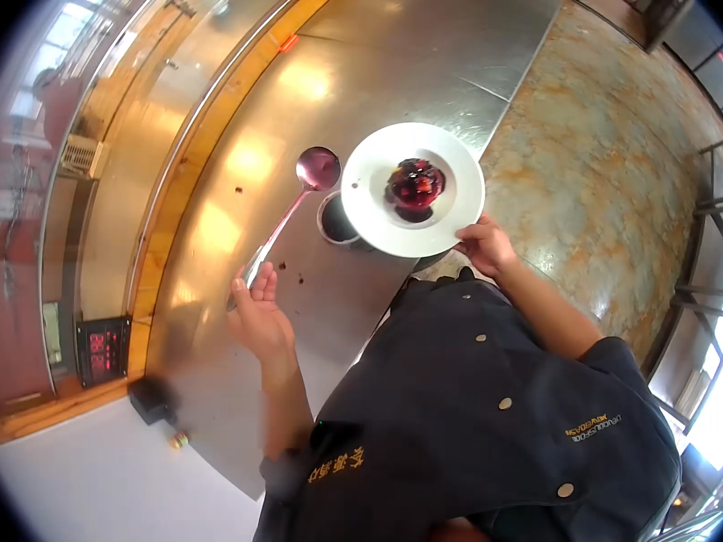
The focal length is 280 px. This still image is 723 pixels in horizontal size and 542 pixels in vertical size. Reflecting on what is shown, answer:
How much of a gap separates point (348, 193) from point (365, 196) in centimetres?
3.1

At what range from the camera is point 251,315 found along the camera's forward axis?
34.6 cm

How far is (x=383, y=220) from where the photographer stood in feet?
1.609

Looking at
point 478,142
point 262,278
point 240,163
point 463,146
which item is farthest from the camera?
point 240,163

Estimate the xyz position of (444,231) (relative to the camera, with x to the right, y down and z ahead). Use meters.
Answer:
(0.144, -0.070, 0.466)

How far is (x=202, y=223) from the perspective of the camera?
3.085 ft

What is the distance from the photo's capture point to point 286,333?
1.261ft

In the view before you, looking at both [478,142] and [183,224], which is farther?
[183,224]

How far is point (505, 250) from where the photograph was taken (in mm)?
410

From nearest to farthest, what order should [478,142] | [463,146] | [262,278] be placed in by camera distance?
[262,278], [463,146], [478,142]

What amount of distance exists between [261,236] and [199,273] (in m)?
0.325

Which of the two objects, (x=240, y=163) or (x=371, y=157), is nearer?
(x=371, y=157)

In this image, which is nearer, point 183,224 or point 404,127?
point 404,127

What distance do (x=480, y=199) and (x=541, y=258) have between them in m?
1.188

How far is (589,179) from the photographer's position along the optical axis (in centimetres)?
119.9

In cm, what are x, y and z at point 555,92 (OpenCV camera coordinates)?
(120.3, -114.5, 115.2)

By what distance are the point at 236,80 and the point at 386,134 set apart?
0.791 m

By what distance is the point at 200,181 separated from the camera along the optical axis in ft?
3.064

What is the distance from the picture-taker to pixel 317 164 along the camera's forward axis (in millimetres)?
408

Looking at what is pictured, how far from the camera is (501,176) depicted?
1.414 m

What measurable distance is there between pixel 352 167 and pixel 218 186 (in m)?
0.690

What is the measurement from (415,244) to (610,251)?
159.5 cm

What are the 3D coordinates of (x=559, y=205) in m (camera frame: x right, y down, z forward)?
(1.150, -0.391, 1.285)
